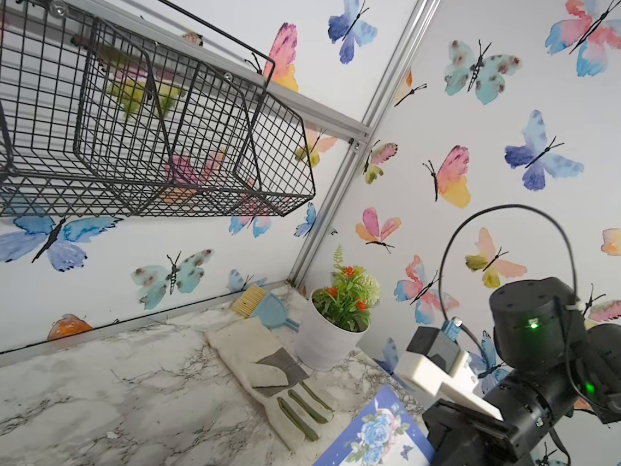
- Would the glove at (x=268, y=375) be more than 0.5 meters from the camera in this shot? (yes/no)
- yes
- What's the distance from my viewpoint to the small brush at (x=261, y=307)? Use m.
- roughly 0.791 meters
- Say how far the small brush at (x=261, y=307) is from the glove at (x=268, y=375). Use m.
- roughly 0.176 meters
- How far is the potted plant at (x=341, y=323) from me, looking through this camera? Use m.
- roughly 0.688 meters
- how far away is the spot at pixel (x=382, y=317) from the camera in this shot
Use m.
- roughly 0.883 meters
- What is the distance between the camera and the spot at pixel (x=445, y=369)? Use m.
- roughly 0.256 meters
